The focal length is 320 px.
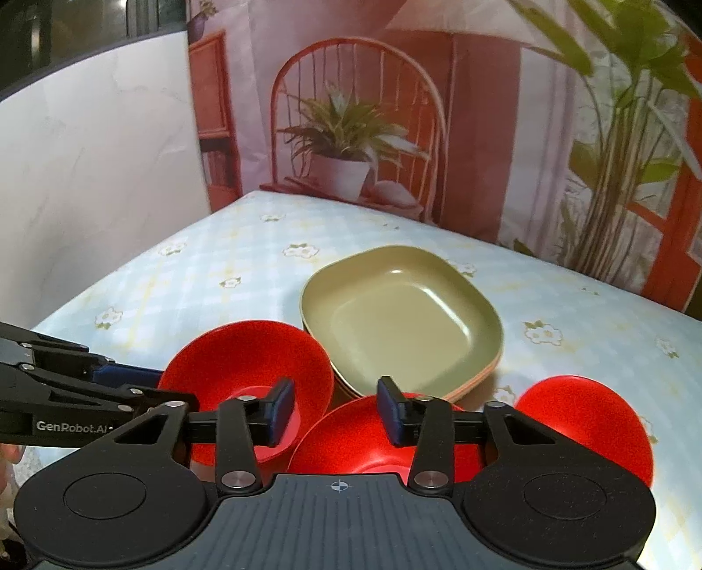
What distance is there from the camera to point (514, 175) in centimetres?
43.4

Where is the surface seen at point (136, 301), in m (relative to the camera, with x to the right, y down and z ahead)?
(-0.247, -0.006, 0.354)

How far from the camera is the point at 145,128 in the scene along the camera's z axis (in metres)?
0.815

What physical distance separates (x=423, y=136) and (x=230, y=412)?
54.5cm

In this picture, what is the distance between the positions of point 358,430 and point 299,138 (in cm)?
63.8

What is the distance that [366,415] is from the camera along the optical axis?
18.2 cm

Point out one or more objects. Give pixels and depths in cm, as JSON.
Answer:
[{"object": "white wall panel", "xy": [88, 176], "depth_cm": 77.2}]

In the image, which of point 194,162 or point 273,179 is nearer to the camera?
point 273,179

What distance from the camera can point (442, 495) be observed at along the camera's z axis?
0.051 m

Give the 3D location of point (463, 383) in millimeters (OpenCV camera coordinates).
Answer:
(93, 57, 224)

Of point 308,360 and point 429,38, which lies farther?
point 429,38

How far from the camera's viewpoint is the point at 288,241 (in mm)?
448

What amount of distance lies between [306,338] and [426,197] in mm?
442

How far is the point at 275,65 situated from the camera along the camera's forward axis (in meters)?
0.556

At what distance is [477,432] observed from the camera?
0.275 ft

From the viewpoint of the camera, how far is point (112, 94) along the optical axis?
26.82 inches

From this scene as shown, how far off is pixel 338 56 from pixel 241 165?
41.2 cm

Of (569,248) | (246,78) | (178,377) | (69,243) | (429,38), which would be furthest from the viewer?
(69,243)
